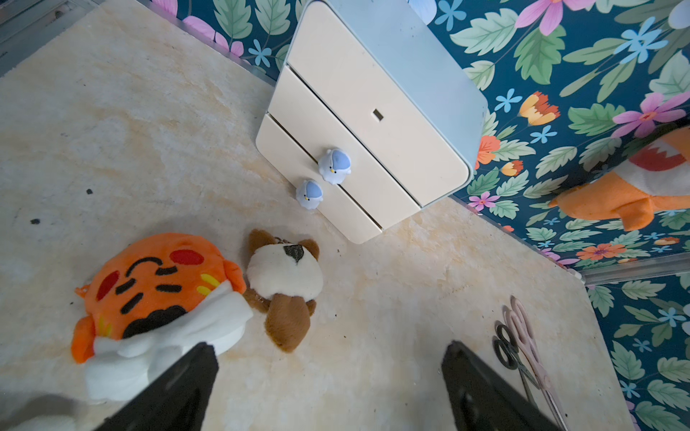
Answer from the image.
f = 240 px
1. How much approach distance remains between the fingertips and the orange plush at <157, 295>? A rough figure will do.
0.05 metres
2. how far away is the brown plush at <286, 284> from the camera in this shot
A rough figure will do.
0.21 metres
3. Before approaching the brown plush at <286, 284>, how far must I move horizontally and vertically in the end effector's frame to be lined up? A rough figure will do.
Left by 0.04 metres and down by 0.06 metres
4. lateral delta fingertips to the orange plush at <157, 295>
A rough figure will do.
Left by 0.11 metres
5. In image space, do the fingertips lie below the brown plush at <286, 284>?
Yes
